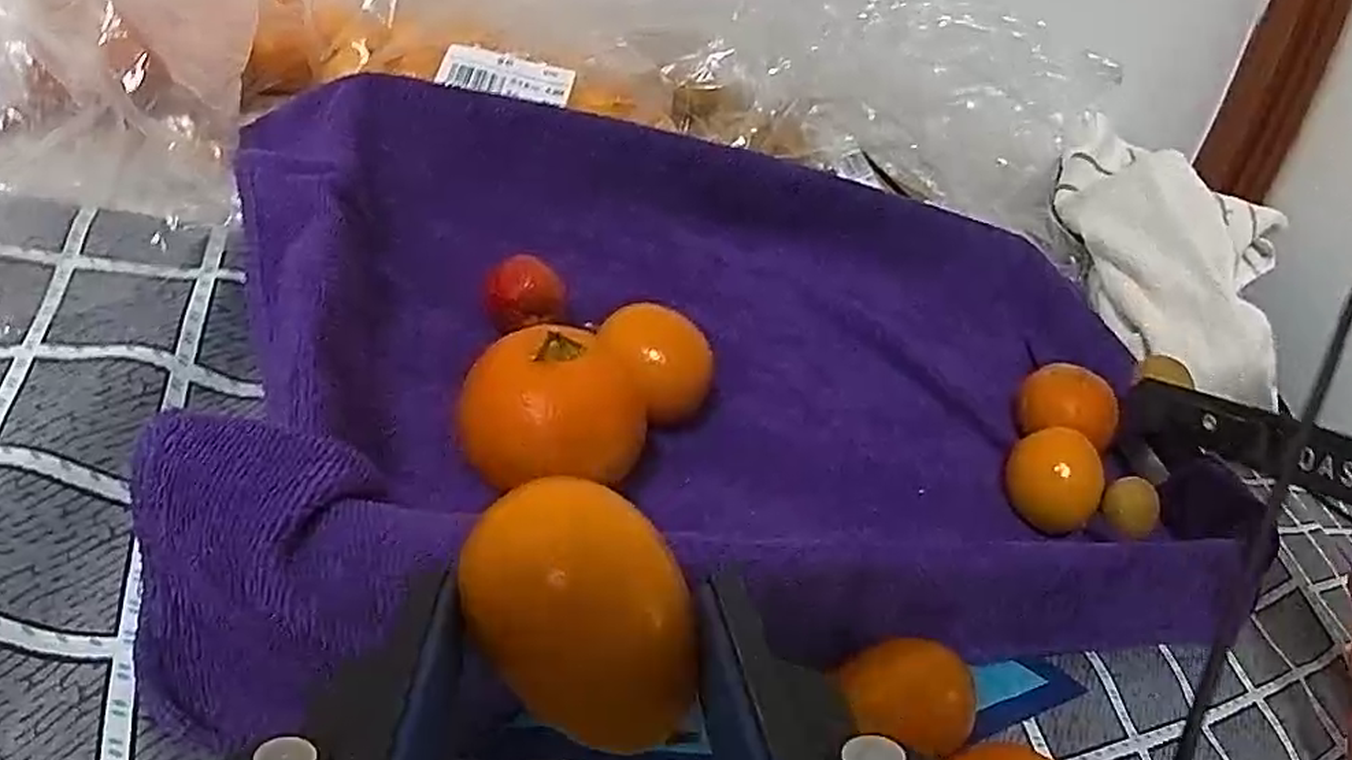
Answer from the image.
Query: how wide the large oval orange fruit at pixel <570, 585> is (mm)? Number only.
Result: 28
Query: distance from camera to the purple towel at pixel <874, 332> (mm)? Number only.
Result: 302
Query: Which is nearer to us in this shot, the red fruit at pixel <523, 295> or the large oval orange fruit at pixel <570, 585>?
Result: large oval orange fruit
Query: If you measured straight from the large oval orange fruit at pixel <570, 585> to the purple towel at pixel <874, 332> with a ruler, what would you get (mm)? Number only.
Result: 230
